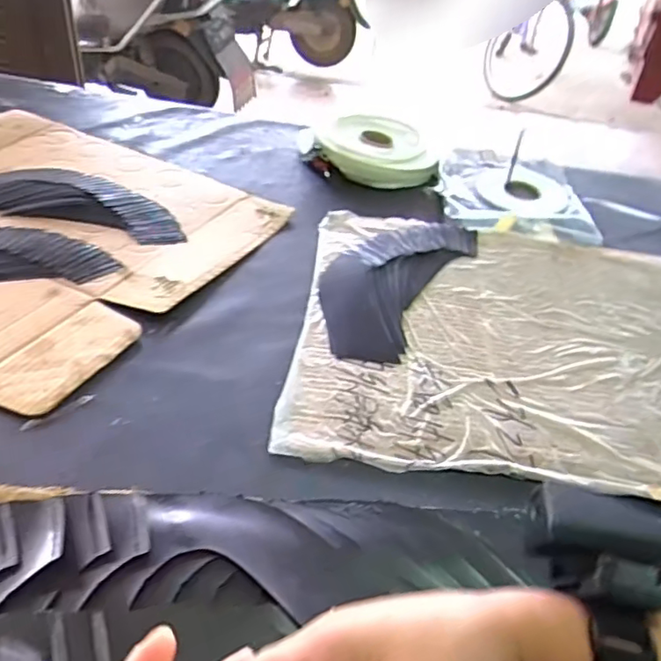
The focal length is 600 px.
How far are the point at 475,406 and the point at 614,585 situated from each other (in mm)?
265

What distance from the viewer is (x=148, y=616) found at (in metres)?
0.33

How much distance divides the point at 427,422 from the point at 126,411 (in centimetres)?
24.1

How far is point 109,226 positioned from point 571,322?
0.50 m

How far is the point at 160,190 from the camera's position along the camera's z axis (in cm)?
73.4

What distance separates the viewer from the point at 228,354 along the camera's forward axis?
53.0 cm

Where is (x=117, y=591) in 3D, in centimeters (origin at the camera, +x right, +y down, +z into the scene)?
(-12.3, 15.1, 34.4)

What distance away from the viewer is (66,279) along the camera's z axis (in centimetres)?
58.8

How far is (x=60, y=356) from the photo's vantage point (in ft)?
1.65

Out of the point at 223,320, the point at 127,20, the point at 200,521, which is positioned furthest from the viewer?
the point at 127,20

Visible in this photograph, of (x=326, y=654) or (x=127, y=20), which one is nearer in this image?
(x=326, y=654)

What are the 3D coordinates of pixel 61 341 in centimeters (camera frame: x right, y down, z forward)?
(-23.4, 1.0, 51.8)

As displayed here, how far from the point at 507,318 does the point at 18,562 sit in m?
0.46

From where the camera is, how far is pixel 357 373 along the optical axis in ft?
1.71

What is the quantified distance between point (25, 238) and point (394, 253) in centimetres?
38.7

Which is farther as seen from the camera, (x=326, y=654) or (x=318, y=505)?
(x=318, y=505)

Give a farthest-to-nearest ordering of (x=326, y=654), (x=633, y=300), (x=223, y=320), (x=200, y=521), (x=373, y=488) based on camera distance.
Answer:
(x=633, y=300) → (x=223, y=320) → (x=373, y=488) → (x=200, y=521) → (x=326, y=654)

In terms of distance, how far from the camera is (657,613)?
9.94 inches

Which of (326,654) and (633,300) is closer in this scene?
(326,654)

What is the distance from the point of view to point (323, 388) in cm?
50.8

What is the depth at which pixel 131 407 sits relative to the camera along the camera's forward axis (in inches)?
18.64

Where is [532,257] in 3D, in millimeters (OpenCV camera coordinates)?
(221, -79, 655)

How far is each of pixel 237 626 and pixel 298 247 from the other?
0.42 m
